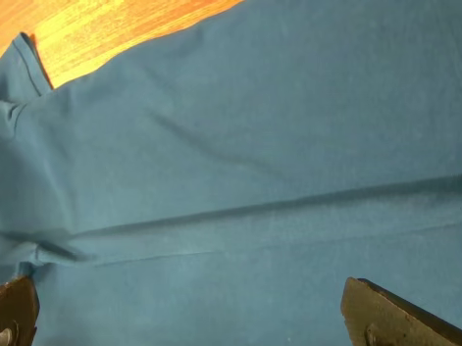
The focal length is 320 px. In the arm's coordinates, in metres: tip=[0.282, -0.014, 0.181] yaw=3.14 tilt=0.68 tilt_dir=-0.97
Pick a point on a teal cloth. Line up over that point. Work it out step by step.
Teal cloth: at (273, 158)
Where the gripper would land: (294, 241)
Offset right in the image ≈ -0.016 m
Offset up in the image ≈ 0.073 m
Image right, in the arm's axes = (cos(yaw), sin(yaw)) = (cos(3.14), sin(3.14)) = (-1.000, 0.002)
Image up, in the arm's axes = (-sin(yaw), cos(yaw)) = (-0.002, -1.000)
Move = offset right × image right + offset up × image up = -0.016 × (-1.000, 0.002) + 0.073 × (-0.002, -1.000) = (0.016, -0.073) m
New position = tip + move = (0.282, -0.014) + (0.016, -0.073) = (0.298, -0.087) m
Length of the move = √(0.016² + (-0.073)²) = 0.075 m
Lined up before moving (within 0.02 m)? 0.075 ≥ 0.02, so no
